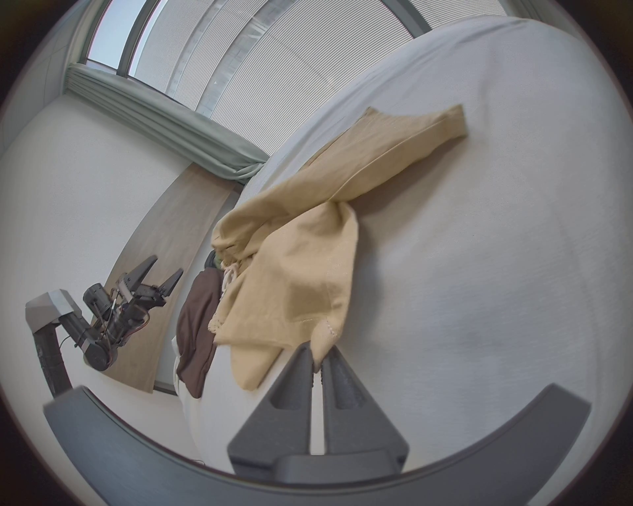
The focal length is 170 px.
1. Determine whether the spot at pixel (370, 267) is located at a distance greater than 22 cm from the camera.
Nope.
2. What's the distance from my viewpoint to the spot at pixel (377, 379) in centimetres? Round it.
8
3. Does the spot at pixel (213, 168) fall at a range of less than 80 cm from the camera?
Nope.
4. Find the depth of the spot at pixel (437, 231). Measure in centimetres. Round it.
9
